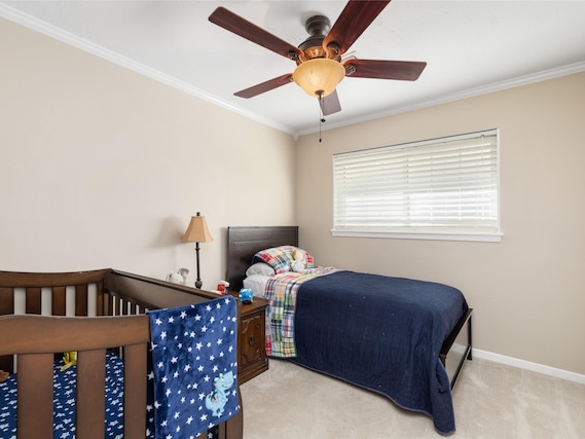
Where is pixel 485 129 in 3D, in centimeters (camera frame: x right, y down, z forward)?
(176, -82, 259)

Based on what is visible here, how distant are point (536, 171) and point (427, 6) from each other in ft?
5.46

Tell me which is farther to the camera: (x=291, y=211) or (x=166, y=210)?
(x=291, y=211)

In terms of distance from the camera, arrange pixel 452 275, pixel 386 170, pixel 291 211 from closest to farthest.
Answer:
pixel 452 275 < pixel 386 170 < pixel 291 211

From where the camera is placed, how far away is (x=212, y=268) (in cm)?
295

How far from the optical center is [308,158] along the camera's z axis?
12.8ft

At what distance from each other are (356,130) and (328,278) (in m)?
1.80

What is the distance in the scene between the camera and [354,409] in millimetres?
1943

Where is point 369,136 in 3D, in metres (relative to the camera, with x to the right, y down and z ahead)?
(0.89, -0.96, 3.34)

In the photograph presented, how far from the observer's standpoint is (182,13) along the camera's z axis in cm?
175

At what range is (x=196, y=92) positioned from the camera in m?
2.76

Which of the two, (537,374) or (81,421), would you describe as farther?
(537,374)

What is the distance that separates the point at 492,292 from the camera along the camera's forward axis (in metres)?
2.54

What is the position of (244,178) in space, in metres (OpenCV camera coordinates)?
(-0.52, -0.45, 3.27)

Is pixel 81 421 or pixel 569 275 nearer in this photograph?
pixel 81 421

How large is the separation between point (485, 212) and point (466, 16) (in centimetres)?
163

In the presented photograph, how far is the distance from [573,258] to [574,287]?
0.74 ft

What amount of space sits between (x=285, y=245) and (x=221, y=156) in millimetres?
1320

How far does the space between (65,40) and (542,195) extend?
3686 millimetres

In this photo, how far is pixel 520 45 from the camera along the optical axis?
196 cm

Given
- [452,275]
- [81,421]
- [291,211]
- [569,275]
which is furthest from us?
[291,211]

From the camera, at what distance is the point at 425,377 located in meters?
1.81

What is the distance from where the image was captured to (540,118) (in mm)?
2335
